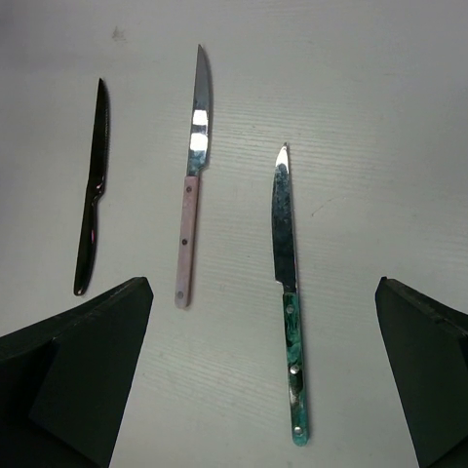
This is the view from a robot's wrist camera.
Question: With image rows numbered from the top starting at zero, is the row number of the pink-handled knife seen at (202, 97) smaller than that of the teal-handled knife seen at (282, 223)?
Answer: yes

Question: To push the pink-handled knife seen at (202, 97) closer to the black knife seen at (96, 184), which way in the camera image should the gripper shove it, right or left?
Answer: left

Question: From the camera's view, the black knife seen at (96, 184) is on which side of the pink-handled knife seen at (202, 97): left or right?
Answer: left

